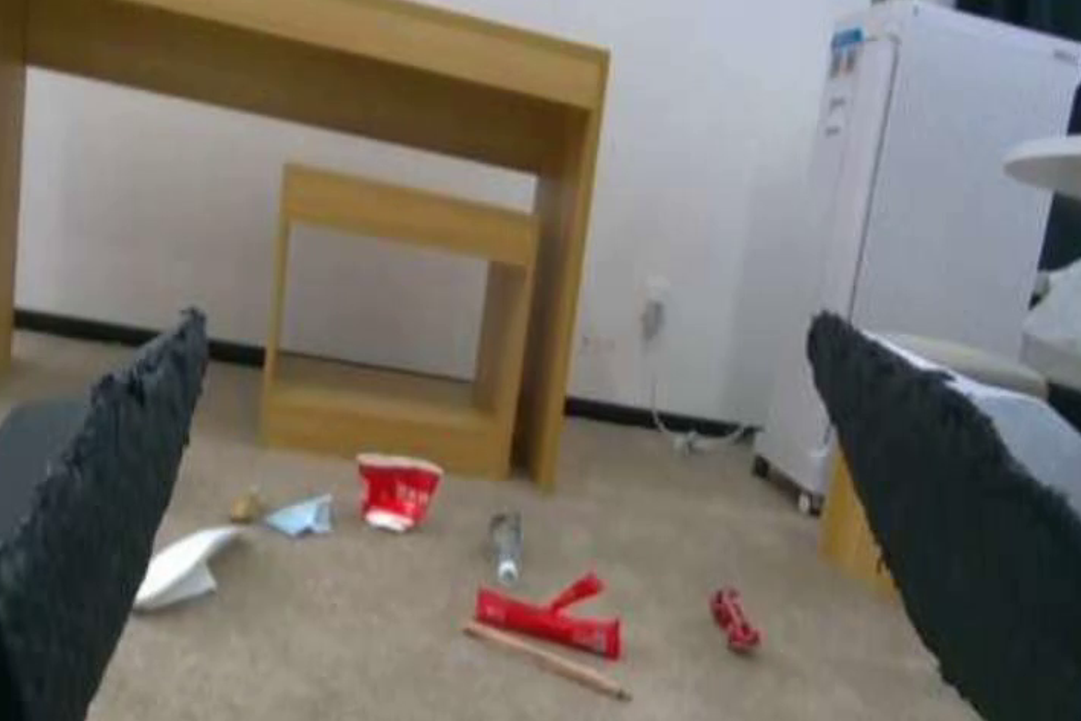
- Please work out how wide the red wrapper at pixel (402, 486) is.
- My estimate is 0.13 meters.
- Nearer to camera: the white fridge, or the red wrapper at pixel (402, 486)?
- The closer one is the red wrapper.
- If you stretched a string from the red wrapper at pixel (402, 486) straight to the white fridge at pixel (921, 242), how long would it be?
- Roughly 1.39 meters.
